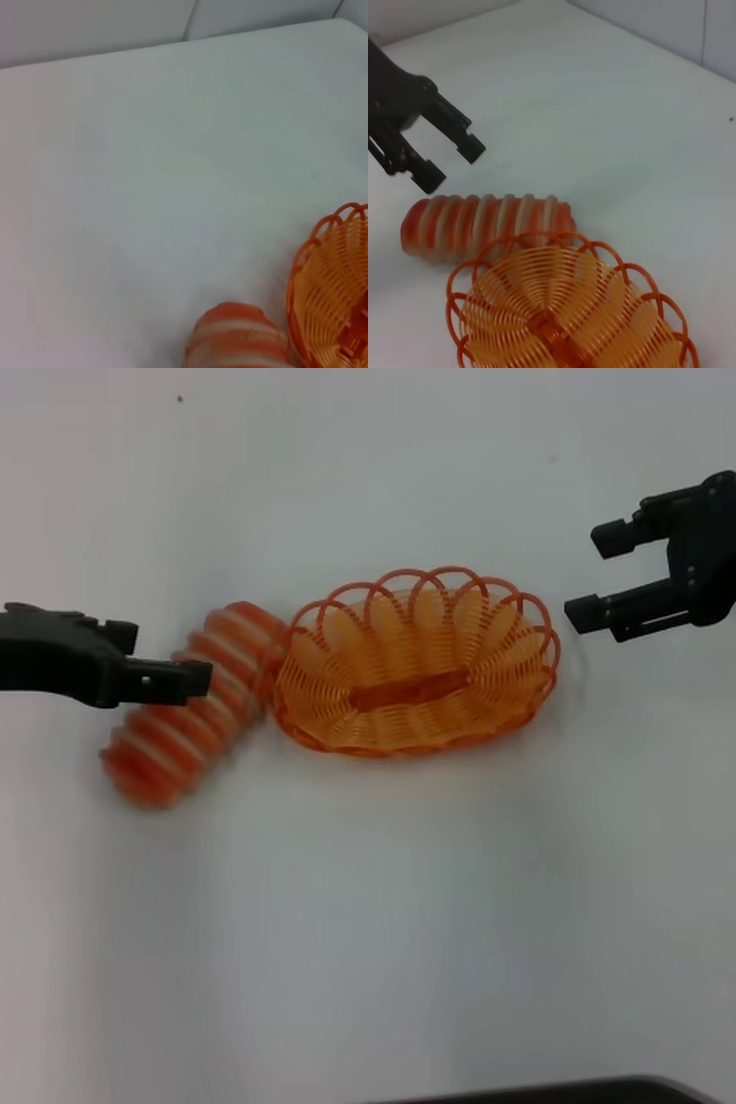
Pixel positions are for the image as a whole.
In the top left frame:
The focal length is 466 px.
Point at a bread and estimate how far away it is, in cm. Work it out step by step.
Position in the image: (237, 339)
Endpoints: (191, 335), (284, 335)
Span in the image = 284 - 191 = 93 px
True span ≈ 5.1 cm
Distance = focal length * true span / span in the image = 466 * 5.1 / 93 = 25.6 cm
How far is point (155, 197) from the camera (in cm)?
34.5
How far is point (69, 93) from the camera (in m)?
0.396
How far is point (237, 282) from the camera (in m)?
0.315
